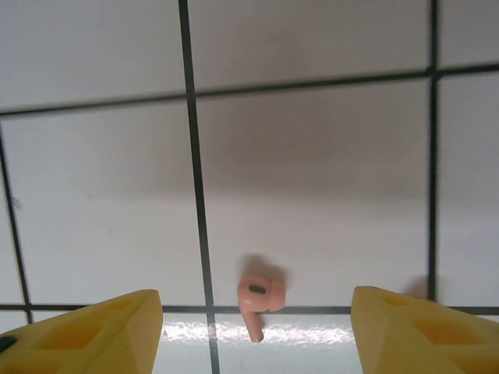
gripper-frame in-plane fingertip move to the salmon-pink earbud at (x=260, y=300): right 0.2 centimeters, down 2.7 centimeters
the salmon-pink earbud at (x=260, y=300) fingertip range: 3.9 centimeters
